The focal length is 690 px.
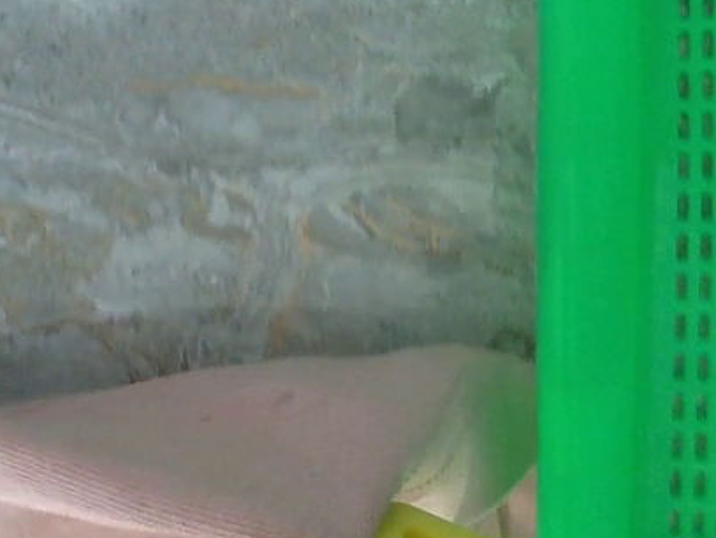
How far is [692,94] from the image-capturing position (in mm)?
198

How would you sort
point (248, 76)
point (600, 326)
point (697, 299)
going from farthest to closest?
point (248, 76), point (697, 299), point (600, 326)

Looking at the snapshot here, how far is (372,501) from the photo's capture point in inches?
3.22

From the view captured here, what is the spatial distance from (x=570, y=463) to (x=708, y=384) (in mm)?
107

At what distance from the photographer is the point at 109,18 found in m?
0.233

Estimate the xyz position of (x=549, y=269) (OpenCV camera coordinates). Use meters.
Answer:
(0.032, 0.000, 0.116)

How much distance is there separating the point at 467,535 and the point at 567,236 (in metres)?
0.055

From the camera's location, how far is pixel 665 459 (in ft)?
0.660

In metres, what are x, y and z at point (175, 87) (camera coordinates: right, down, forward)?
(-0.061, -0.061, 0.230)

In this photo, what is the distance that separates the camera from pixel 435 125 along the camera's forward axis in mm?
216

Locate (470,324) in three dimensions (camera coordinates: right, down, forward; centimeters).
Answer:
(3.5, 1.7, 21.5)

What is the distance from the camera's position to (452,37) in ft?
0.707

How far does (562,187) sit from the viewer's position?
11.5cm

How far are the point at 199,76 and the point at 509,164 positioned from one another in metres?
0.105

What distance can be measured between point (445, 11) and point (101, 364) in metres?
0.163

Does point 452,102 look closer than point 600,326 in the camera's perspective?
No

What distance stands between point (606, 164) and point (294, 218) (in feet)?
0.415

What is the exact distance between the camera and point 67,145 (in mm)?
236

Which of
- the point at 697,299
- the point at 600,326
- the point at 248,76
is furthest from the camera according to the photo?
the point at 248,76

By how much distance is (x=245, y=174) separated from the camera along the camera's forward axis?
22.6 centimetres

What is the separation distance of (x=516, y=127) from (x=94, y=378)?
163mm

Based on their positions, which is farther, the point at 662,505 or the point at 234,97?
the point at 234,97
